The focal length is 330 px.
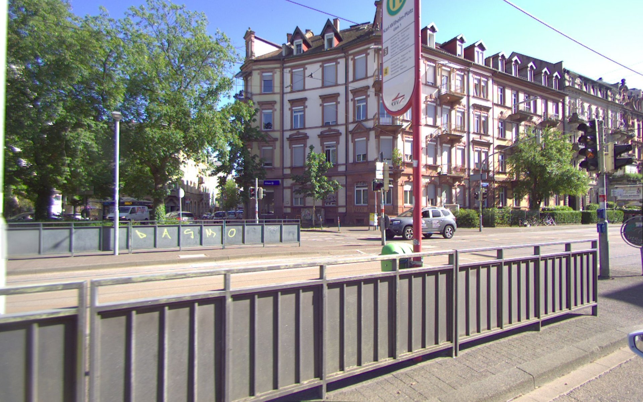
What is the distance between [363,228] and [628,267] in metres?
17.2

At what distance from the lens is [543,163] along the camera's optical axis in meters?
30.7

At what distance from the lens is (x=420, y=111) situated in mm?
2967

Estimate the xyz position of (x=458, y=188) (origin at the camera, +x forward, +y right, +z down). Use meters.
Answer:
(33.36, 13.67, -1.47)

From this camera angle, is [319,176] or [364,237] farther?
[319,176]

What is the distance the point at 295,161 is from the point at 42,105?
20.6 m

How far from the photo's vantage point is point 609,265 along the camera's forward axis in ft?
27.5

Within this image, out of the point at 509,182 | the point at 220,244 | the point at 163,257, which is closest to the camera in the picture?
the point at 163,257

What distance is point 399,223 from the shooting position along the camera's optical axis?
1679cm

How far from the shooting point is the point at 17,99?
14969 millimetres

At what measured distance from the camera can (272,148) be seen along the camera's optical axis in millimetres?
32833

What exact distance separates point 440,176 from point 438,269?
24668mm

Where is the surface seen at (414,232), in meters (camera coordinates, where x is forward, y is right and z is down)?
(2.97, 0.81, 0.25)

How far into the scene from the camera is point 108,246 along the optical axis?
9.90m

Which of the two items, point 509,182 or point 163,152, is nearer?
point 163,152

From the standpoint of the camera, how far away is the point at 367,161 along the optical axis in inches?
1137

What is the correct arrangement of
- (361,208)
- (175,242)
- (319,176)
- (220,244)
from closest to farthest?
1. (175,242)
2. (220,244)
3. (319,176)
4. (361,208)

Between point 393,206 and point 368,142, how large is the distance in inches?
228

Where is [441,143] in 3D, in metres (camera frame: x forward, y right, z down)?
(31.91, 11.38, -5.59)

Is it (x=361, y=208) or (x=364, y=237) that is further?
(x=361, y=208)

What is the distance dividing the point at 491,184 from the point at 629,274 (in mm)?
30852

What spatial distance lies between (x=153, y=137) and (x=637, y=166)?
72.5 m

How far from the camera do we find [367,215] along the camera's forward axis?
83.4ft
